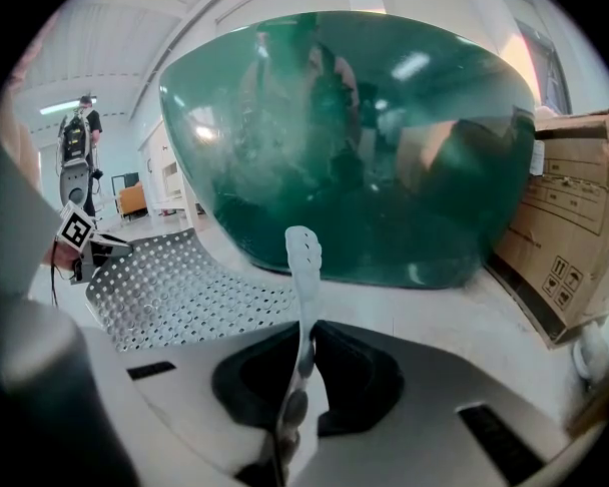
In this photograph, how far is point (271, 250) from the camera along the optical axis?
40.0cm

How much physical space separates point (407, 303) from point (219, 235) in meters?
0.876

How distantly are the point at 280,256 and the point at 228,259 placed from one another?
256mm

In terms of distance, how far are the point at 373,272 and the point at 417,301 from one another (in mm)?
138

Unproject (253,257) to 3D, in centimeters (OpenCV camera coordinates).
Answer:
(-15.4, 4.1, 44.6)

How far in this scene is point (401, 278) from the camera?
0.337 meters

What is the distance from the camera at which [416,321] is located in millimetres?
259

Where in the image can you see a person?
[93,119]

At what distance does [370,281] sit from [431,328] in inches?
7.11

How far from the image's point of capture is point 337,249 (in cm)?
34.0

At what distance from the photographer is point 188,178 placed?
35.0 cm

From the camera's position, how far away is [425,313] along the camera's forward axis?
0.273m

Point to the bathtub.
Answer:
(348, 146)

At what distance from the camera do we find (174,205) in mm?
874

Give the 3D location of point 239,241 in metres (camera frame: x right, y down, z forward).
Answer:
(-0.189, -0.005, 0.424)

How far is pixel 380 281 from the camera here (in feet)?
1.169
